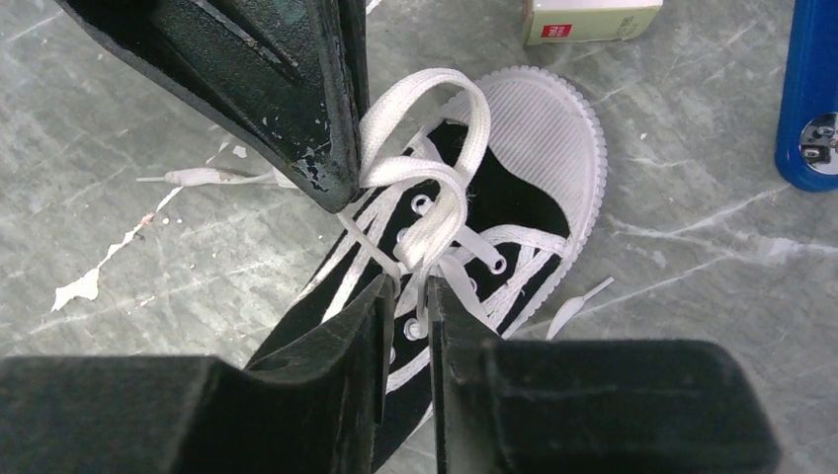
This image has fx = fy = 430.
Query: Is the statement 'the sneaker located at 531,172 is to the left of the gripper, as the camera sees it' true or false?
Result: False
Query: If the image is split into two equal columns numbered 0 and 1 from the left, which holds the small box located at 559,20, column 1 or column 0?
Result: Column 1
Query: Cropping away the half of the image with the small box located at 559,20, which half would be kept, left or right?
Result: Left
